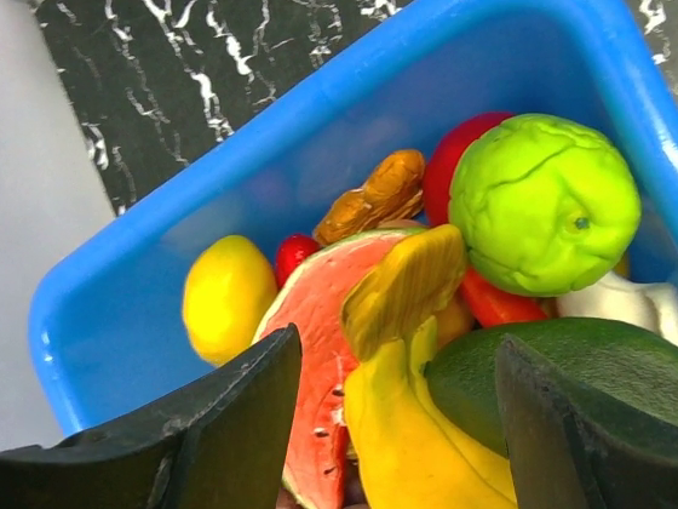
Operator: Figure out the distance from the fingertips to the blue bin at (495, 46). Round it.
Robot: about 12 centimetres
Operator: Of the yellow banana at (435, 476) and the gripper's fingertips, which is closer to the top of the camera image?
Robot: the gripper's fingertips
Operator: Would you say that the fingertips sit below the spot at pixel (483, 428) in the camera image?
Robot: no
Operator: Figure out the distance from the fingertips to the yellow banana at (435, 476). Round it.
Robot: about 6 centimetres
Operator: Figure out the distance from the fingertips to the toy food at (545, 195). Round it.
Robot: about 6 centimetres
